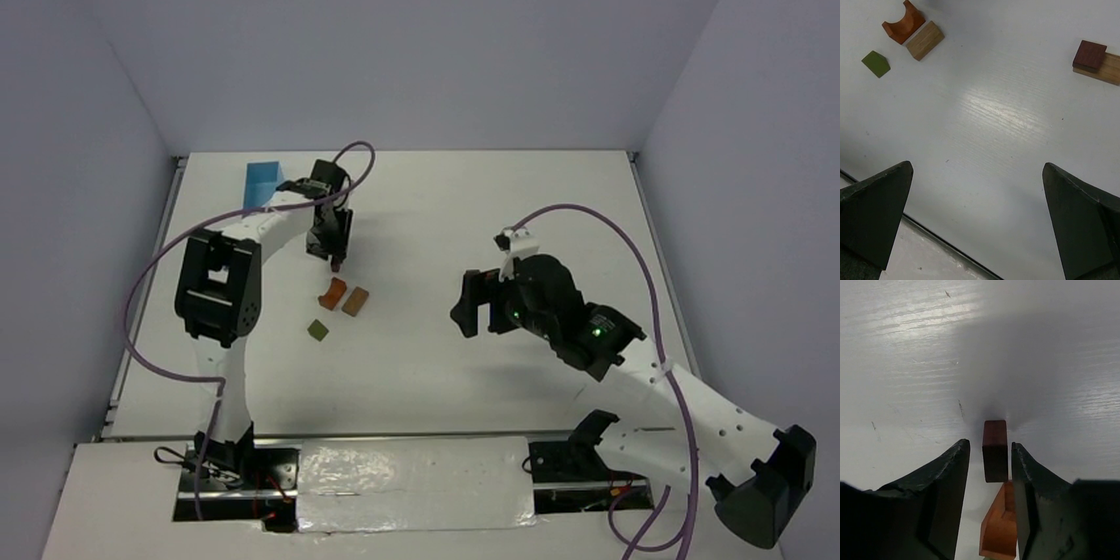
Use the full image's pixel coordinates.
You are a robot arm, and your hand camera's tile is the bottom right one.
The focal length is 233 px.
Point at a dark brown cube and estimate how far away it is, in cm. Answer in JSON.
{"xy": [995, 454], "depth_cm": 13.9}
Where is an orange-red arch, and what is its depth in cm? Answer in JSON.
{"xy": [999, 527], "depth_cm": 19.2}
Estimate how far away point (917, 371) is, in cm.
14.5
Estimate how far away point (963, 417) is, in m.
0.161
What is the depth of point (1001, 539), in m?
0.194
